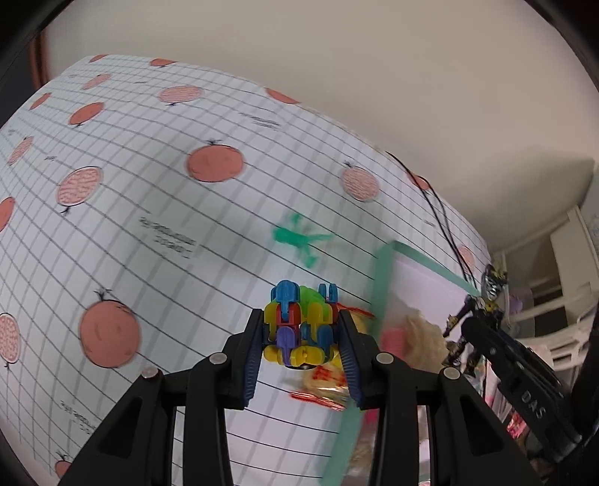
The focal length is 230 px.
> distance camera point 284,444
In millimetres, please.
approx. 169 mm
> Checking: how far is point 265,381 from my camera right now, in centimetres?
approx. 19.0 cm
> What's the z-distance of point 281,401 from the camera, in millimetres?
approx. 188 mm
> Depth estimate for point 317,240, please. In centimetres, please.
approx. 26.1 cm
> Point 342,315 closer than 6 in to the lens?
yes
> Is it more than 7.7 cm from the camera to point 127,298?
yes
